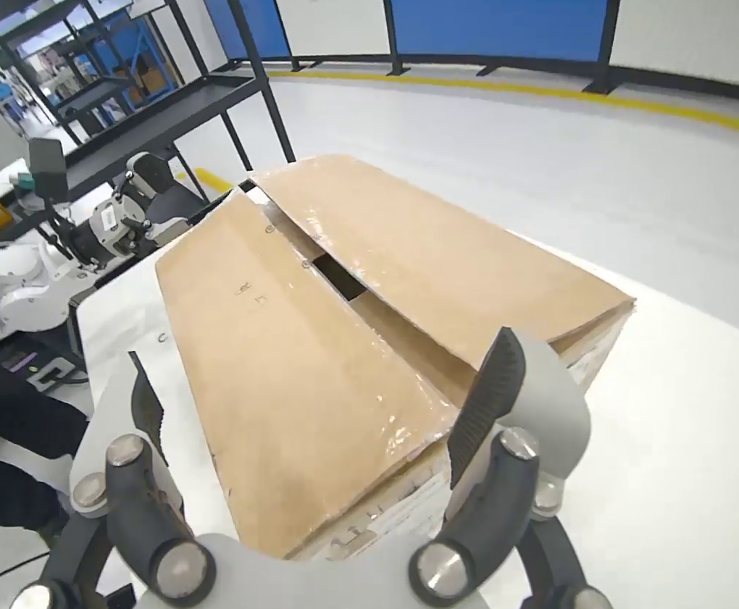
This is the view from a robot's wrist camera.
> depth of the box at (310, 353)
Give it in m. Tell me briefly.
0.21 meters from the camera.
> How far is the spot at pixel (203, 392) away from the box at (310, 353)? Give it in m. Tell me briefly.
Somewhere around 0.08 meters.
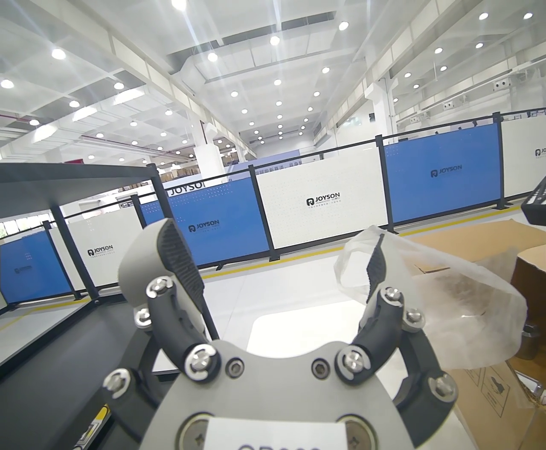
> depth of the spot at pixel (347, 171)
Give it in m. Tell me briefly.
2.33 meters from the camera.
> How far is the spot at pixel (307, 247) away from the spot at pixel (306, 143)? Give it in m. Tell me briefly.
Somewhere around 7.15 meters.
